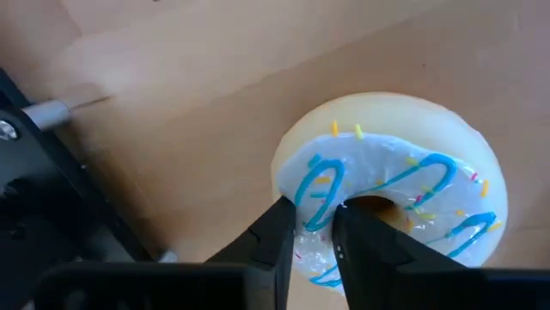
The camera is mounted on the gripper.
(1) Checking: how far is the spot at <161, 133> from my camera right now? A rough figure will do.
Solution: Maybe 14 centimeters.
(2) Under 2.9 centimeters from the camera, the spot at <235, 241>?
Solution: no
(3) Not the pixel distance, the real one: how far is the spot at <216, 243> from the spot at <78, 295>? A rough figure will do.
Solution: 14 centimeters
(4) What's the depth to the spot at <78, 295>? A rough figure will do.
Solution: Close to 3 centimeters.
